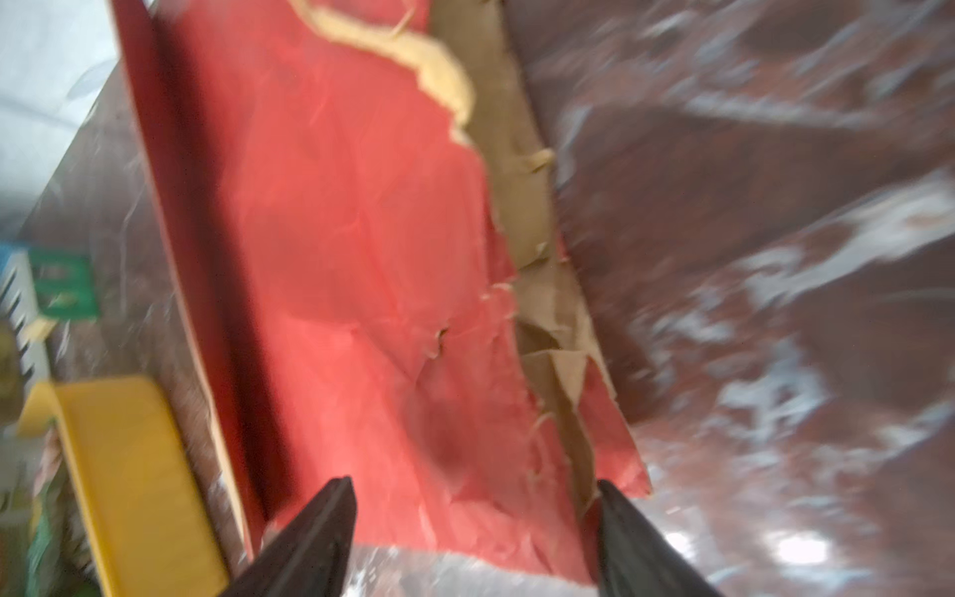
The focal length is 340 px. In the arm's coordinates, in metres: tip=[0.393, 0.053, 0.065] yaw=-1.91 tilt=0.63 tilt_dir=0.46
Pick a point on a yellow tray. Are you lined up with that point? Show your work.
Yellow tray: pixel (154, 546)
Going straight down, the gripper lands at: (532, 418)
Gap right in the image ≈ -0.259 m
Gap up in the image ≈ -0.119 m
Image right, in the arm's axes = (cos(yaw), sin(yaw)) = (cos(-1.91), sin(-1.91)) = (-0.333, -0.943)
Image up, in the arm's axes = (-sin(yaw), cos(yaw)) = (0.943, -0.333)
Move = gap right × image right + gap up × image up = -0.259 × (-0.333, -0.943) + (-0.119) × (0.943, -0.333) = (-0.026, 0.284) m
Goal = tip + move = (0.393, 0.053) + (-0.026, 0.284) = (0.367, 0.337) m
Length of the move = √((-0.026)² + 0.284²) = 0.285 m
Lined up (within 0.02 m)? 0.285 ≥ 0.02, so no
